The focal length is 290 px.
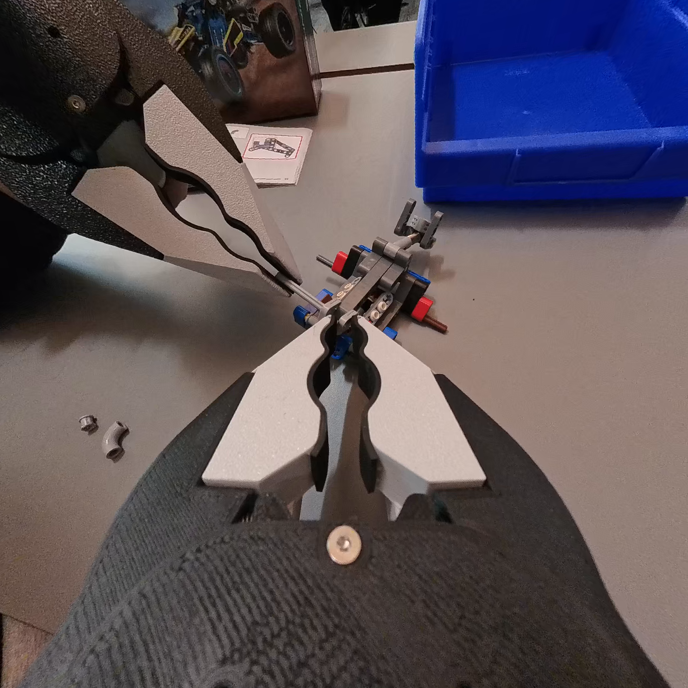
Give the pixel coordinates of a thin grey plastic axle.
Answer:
[303, 293]

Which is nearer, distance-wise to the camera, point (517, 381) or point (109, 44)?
point (109, 44)

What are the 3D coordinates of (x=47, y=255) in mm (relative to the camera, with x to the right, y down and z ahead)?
(-251, -75, 245)

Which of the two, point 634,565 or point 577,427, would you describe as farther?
point 577,427

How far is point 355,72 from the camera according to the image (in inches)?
15.53

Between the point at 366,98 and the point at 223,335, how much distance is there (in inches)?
13.67

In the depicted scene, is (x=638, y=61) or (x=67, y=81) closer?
(x=67, y=81)

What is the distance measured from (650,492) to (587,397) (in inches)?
1.81

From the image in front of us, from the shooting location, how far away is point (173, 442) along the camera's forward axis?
0.072 metres

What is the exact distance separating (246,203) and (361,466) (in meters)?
0.147

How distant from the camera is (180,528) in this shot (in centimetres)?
5.5

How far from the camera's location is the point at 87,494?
166mm

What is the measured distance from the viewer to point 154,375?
0.655ft

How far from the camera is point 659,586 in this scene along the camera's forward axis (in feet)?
0.380

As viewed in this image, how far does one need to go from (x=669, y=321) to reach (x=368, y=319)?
174mm

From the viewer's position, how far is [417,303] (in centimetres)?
18.4

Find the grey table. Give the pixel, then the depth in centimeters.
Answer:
(540,372), 16.4 centimeters

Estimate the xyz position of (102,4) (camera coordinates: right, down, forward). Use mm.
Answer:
(-95, -134, 114)

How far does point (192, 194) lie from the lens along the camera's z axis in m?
0.303
